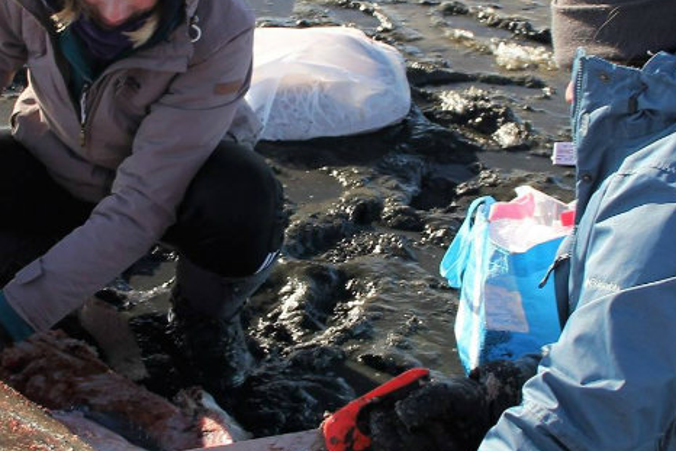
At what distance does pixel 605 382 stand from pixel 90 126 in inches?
85.8

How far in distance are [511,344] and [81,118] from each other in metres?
1.68

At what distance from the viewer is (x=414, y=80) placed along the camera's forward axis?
6.52m

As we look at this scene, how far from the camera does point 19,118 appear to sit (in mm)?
4004

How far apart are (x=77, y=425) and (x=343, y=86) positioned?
2890 mm

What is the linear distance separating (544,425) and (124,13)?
186 centimetres

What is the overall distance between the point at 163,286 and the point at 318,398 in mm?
918

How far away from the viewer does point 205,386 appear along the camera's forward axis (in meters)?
3.86

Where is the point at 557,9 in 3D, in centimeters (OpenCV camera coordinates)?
(51, -51, 262)

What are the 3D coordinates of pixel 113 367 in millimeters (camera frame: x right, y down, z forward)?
(-822, 521, 3860)

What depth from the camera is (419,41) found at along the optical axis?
7.14 meters

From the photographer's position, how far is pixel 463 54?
6.99 m

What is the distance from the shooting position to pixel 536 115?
621cm

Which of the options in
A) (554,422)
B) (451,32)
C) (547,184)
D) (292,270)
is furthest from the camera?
(451,32)

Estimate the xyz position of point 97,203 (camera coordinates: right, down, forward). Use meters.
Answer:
(-0.85, -0.08, 3.76)

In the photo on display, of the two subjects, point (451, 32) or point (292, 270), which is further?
point (451, 32)

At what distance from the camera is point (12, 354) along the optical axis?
3580 mm

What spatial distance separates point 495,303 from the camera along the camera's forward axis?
391 cm

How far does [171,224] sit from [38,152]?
2.14 feet

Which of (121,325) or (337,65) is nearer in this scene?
(121,325)

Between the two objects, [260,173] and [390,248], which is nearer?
[260,173]

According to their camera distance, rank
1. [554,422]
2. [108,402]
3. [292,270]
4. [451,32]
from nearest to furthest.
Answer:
[554,422] < [108,402] < [292,270] < [451,32]

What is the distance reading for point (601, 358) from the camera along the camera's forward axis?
2077mm
